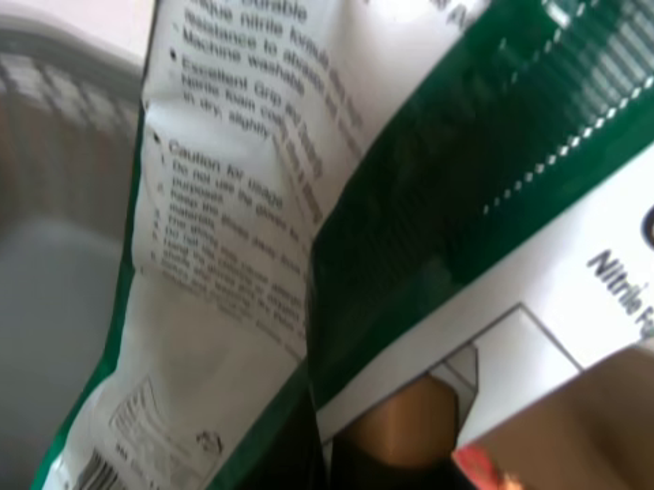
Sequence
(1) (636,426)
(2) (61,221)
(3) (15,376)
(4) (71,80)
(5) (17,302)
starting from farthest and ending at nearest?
(1) (636,426) → (2) (61,221) → (5) (17,302) → (3) (15,376) → (4) (71,80)

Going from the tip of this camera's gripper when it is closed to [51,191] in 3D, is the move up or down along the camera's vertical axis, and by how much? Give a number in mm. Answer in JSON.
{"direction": "up", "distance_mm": 96}

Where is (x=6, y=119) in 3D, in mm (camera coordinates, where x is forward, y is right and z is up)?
(439, -309, 122)

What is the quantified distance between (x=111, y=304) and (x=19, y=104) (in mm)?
229

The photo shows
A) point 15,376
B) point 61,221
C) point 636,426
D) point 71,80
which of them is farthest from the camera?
point 636,426

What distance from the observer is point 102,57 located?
0.401 metres

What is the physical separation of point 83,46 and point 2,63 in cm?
7.0

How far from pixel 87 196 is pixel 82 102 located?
5.04 inches

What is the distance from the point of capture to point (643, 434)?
758 mm

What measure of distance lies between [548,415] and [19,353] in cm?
74.4

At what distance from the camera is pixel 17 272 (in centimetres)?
51.5

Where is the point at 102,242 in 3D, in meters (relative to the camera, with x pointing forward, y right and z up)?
(0.570, -0.282, 0.003)

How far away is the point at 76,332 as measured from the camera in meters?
0.498

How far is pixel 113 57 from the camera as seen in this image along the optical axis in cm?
40.8

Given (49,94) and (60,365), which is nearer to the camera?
(49,94)

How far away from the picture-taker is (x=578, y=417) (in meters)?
0.730

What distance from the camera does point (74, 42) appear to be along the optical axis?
404 mm

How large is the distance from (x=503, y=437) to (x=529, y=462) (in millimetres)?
51

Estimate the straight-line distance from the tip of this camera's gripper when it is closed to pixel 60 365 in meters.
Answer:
0.482

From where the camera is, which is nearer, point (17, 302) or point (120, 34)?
point (120, 34)

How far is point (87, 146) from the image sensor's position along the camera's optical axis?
0.470 m

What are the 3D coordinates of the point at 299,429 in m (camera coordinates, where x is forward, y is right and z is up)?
(0.069, -0.004, -0.029)

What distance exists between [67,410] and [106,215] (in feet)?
0.721

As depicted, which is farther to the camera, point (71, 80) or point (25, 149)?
point (25, 149)

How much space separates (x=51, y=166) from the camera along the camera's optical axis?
0.498 m

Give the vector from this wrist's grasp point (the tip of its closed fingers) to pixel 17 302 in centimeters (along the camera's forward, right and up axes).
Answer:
(40.1, -34.2, -3.0)

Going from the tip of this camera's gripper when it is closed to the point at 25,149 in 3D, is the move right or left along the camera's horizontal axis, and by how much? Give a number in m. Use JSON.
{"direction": "left", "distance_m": 0.319}
